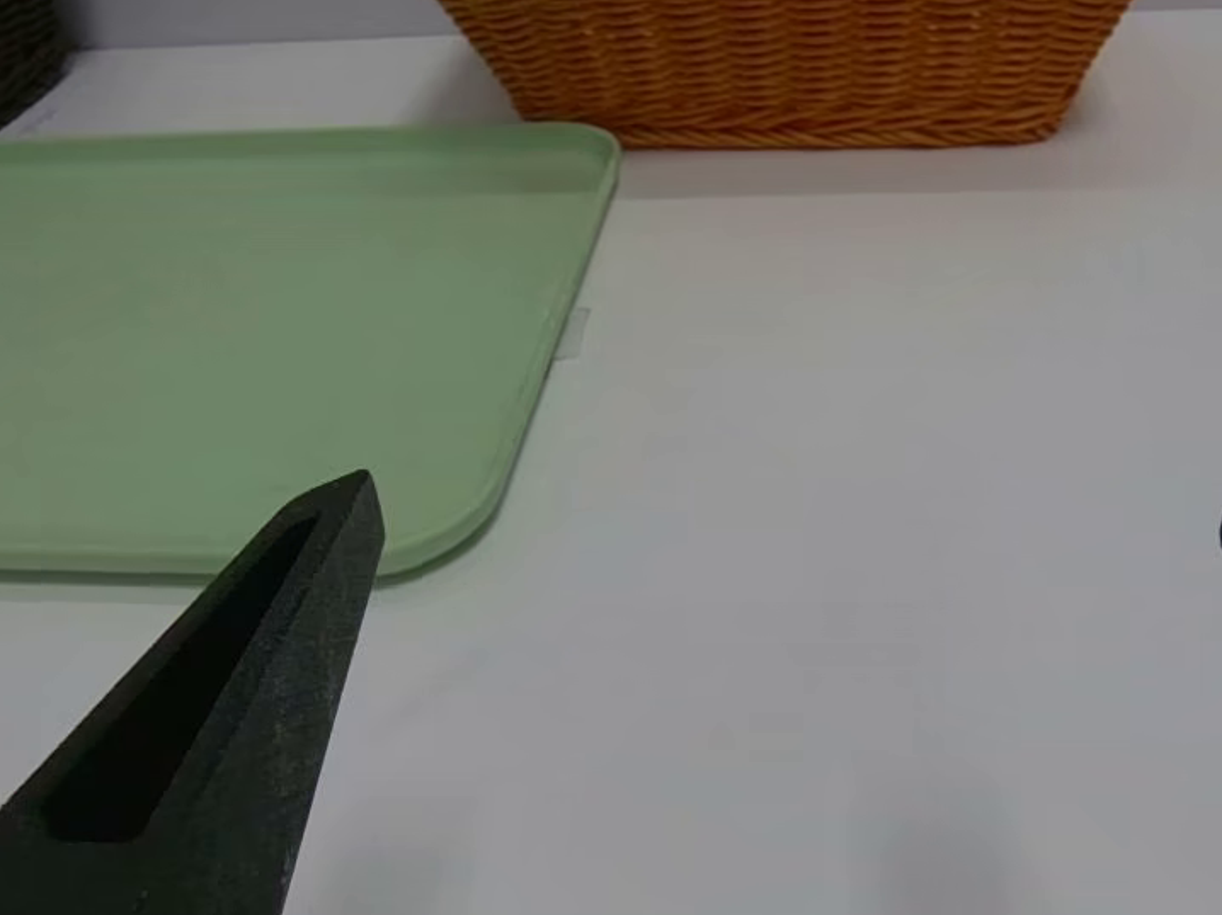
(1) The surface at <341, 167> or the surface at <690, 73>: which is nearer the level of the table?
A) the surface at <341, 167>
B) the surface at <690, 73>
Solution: A
